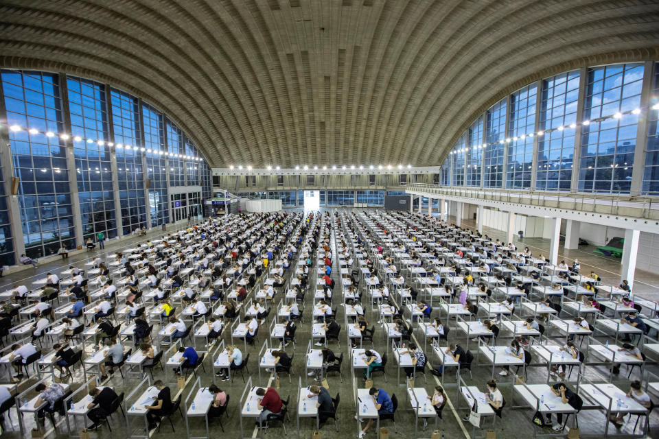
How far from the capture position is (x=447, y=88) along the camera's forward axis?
37.4 metres

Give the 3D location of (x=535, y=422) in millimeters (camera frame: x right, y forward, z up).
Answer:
(4120, 6043, -4065)

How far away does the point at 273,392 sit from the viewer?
6430 mm

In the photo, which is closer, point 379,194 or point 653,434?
point 653,434

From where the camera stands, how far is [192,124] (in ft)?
137

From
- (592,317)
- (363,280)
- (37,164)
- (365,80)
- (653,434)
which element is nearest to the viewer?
(653,434)

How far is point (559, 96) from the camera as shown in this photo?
85.8 ft

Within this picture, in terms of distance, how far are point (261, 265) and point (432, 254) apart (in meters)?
10.2

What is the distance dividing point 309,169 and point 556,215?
1608 inches

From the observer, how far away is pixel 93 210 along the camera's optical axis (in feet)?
82.1

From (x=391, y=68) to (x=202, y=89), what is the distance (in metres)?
23.2

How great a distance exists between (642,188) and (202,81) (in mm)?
41089

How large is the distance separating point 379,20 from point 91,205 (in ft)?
102

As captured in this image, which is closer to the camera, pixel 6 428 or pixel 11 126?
pixel 6 428

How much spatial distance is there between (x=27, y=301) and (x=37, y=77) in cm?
1681

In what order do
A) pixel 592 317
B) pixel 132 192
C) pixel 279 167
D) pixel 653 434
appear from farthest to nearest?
pixel 279 167, pixel 132 192, pixel 592 317, pixel 653 434

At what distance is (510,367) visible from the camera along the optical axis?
8.56m

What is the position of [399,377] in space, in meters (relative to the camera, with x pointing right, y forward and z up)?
(1.82, 7.89, -4.13)

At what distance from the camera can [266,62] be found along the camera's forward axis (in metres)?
34.6

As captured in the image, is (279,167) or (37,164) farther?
(279,167)

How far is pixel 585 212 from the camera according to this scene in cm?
1488

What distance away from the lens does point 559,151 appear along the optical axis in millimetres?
25828

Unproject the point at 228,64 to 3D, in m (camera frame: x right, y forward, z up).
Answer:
(-11.39, 34.03, 17.49)
